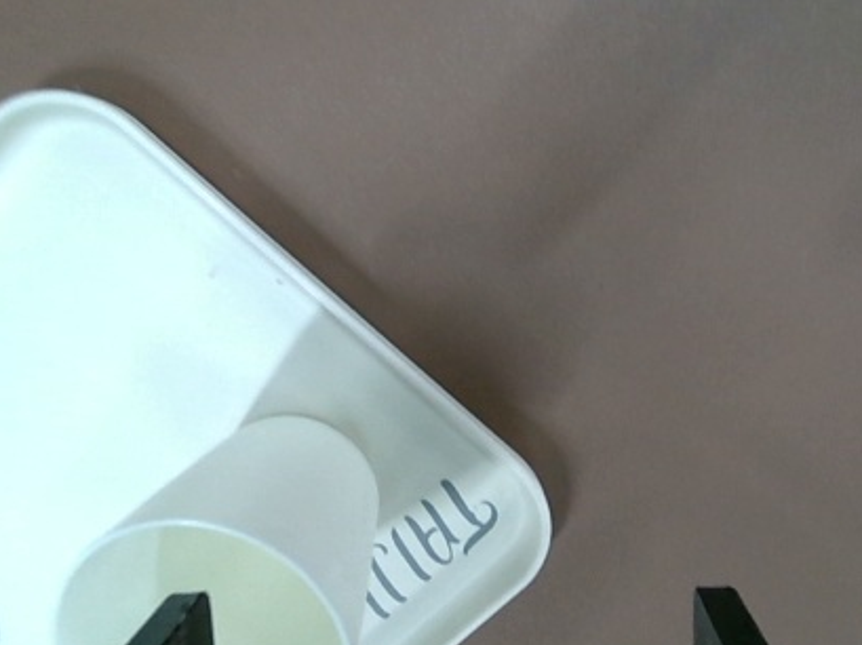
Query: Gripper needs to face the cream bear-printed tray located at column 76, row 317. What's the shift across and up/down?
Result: 12.8cm left, 4.4cm up.
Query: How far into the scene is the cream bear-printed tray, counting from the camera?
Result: Approximately 26.4cm.
